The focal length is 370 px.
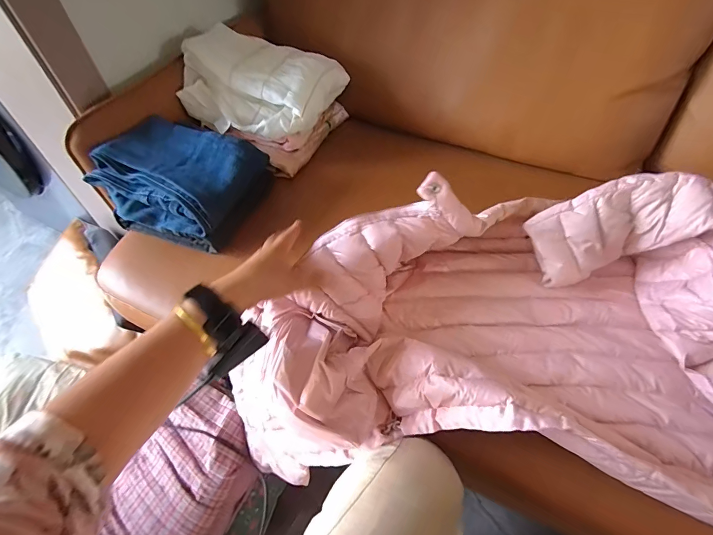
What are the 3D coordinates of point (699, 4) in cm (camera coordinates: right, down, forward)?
(50.5, -38.7, 54.2)

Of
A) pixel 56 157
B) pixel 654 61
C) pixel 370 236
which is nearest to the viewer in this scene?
pixel 370 236

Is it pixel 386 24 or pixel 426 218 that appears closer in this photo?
pixel 426 218

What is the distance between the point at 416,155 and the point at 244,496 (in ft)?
2.332

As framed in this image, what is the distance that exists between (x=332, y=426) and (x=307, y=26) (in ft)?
2.551

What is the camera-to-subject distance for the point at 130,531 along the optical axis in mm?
530

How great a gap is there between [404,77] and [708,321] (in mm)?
611

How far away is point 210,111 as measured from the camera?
704 millimetres

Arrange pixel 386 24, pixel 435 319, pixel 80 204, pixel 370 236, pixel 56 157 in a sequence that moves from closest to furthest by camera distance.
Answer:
pixel 370 236
pixel 435 319
pixel 386 24
pixel 56 157
pixel 80 204

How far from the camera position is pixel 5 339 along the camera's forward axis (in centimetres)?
99.0

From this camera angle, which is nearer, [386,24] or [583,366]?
[583,366]

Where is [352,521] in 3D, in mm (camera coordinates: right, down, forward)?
(-3, 254, 367)

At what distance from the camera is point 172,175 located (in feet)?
1.864

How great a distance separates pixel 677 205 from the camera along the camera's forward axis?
0.454m

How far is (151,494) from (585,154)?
3.001 ft

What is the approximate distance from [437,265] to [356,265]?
153mm

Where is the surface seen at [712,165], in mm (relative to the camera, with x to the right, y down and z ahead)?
(639, -184, 659)

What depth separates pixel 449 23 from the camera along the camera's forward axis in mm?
656

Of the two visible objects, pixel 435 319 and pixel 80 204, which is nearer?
pixel 435 319

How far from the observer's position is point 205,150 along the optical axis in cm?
60.8

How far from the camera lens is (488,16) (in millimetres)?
639

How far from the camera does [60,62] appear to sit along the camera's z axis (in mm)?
612

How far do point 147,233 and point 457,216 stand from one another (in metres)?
0.511
